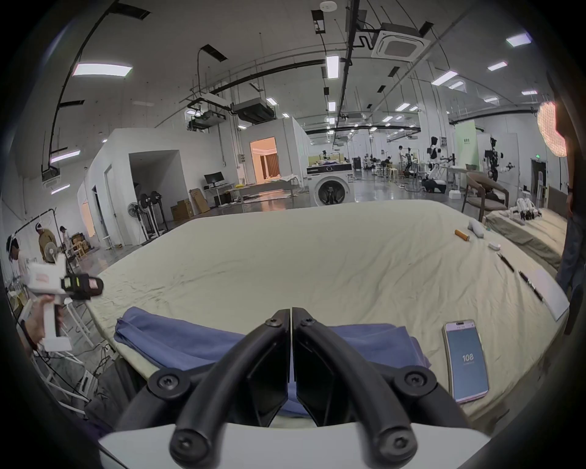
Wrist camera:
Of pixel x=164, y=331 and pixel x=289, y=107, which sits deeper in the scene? pixel x=289, y=107
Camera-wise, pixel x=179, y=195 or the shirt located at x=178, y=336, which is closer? the shirt located at x=178, y=336
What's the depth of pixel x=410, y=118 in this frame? 6.18 m
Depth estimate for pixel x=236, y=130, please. 6.22 m
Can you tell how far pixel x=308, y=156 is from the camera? 7.46 m
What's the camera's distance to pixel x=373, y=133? 6.81 m
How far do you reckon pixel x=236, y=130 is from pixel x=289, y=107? 3.47 m
